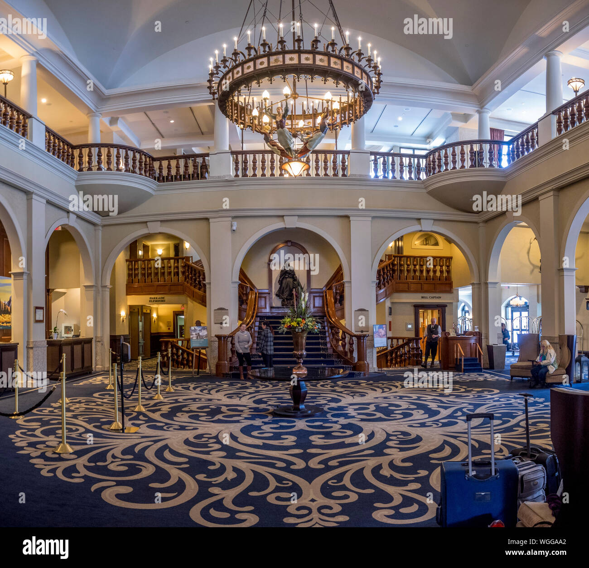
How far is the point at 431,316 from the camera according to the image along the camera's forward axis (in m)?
18.0

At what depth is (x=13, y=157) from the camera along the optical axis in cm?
973

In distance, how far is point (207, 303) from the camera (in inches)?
517

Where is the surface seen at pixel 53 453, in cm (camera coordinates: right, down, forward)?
(-265, 187, 542)

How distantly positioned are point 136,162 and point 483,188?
908cm

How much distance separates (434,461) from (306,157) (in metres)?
7.75

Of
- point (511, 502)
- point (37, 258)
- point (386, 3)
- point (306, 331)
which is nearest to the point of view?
point (511, 502)

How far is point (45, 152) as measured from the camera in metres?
10.7

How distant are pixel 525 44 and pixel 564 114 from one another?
2192mm

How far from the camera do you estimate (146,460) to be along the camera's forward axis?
513 cm

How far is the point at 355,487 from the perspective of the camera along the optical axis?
14.1 feet

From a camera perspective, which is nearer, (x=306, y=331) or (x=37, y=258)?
(x=306, y=331)

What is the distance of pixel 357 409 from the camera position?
783 centimetres

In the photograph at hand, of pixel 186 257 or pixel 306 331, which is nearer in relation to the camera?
pixel 306 331

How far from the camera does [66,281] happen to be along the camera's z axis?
1576 cm

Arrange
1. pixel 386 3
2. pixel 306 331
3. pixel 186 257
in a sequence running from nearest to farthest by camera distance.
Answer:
pixel 306 331, pixel 386 3, pixel 186 257

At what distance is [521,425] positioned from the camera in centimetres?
656

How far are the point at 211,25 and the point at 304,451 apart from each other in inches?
464

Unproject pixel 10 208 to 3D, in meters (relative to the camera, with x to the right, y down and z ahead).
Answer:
(-5.67, -1.51, 9.84)

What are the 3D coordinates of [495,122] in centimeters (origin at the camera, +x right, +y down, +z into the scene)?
(674, -539, 1648)

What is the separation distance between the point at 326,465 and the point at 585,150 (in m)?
7.98

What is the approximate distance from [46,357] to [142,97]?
7.20 meters
